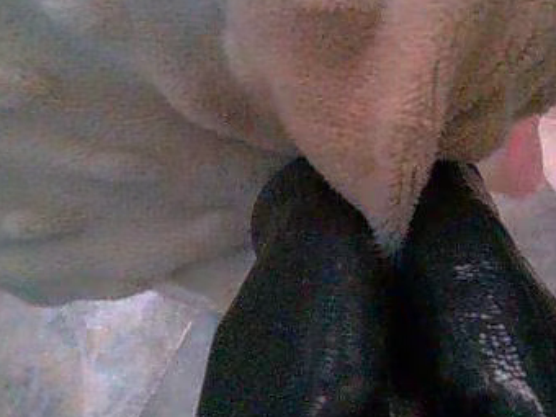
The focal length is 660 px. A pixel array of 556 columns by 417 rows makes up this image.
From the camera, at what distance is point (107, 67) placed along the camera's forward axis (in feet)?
0.288

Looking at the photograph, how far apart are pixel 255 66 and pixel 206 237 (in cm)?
5.0

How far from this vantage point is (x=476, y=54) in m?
0.067

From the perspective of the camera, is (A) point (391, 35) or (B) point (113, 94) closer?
(A) point (391, 35)

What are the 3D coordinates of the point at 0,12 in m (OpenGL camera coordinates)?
(-0.035, 0.025, -0.084)

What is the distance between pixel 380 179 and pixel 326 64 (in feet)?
0.042

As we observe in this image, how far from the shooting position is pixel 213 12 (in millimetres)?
76

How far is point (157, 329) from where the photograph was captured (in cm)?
48.3

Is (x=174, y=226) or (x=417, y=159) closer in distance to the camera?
(x=417, y=159)

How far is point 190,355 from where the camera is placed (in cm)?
47.8

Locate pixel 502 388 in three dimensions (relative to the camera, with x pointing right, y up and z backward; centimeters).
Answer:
(1.9, -1.5, -5.8)

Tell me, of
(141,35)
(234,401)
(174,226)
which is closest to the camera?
(234,401)

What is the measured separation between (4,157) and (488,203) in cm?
7.0

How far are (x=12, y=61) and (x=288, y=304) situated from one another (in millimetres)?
52

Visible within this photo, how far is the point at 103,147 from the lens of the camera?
3.93 inches

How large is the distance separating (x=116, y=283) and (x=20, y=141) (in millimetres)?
39

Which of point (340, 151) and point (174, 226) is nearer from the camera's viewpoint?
point (340, 151)

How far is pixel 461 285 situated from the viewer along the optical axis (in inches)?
2.48

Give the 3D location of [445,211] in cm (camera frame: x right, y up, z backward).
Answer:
(1.7, 0.0, -6.8)

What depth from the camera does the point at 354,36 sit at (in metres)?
0.064

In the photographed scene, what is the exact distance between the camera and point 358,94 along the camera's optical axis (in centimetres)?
6.6

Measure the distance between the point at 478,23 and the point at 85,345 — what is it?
1.508 feet

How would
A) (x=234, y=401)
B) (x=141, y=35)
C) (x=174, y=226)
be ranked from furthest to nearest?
(x=174, y=226)
(x=141, y=35)
(x=234, y=401)
